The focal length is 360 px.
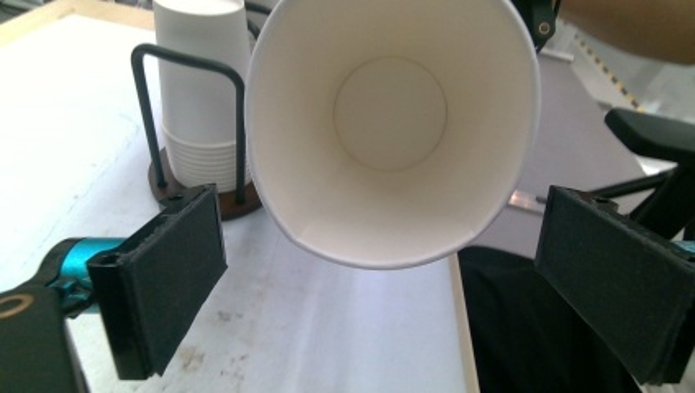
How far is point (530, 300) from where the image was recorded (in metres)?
0.401

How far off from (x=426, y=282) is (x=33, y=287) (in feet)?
0.837

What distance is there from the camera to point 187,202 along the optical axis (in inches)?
3.30

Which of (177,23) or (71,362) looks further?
(177,23)

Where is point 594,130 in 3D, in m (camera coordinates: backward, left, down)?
(-1.833, -1.280, -0.344)

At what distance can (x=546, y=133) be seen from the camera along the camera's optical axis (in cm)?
171.3

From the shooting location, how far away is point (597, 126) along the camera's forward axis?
6.136 feet

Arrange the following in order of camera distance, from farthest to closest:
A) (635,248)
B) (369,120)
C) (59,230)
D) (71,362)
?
(59,230), (369,120), (635,248), (71,362)

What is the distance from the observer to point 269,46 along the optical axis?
0.088 metres

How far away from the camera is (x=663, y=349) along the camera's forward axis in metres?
0.063

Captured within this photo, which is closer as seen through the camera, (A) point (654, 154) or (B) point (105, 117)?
(B) point (105, 117)

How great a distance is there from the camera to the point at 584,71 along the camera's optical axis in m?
2.434

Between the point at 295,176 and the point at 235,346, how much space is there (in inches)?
6.30

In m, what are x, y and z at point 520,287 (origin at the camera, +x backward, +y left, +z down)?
(-0.411, -0.201, 0.106)

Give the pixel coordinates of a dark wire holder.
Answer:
[240, 130]

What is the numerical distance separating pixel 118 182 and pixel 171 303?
0.275 metres

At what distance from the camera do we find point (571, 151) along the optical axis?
5.358 ft

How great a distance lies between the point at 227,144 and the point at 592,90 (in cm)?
262.5
